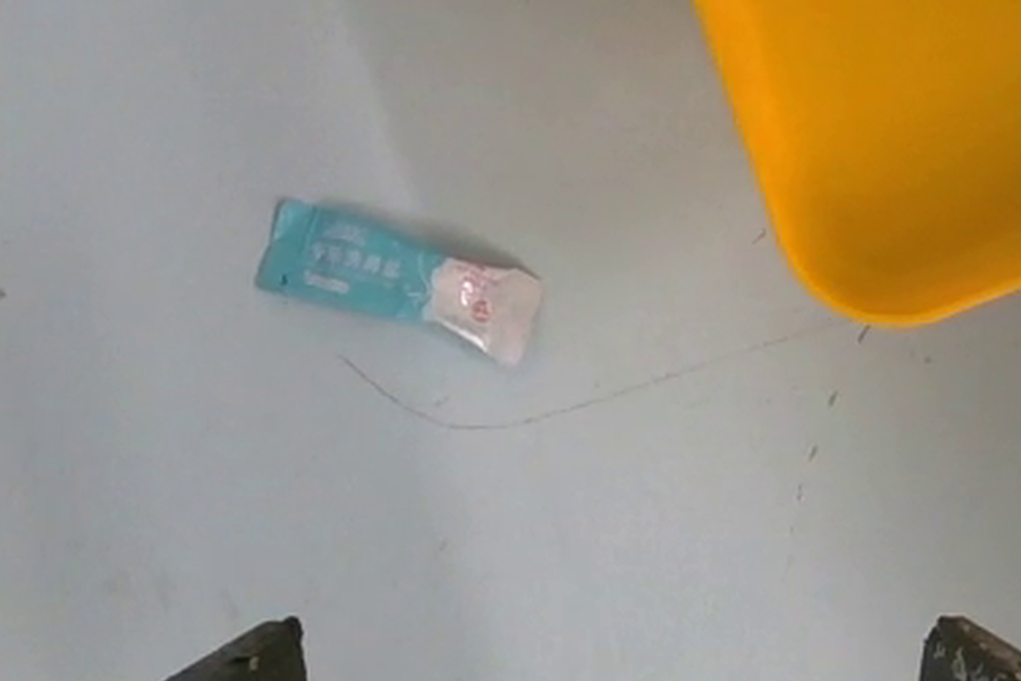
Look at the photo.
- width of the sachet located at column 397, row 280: 2.2cm.
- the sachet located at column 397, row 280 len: 7.5cm.
